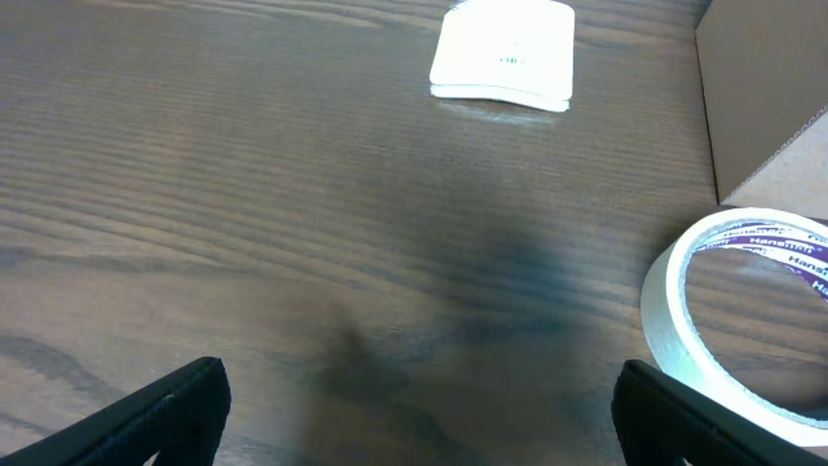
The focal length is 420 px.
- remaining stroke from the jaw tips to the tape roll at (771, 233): 90 mm
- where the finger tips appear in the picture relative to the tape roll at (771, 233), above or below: Below
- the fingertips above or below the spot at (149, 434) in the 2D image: Above
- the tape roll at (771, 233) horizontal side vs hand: Right
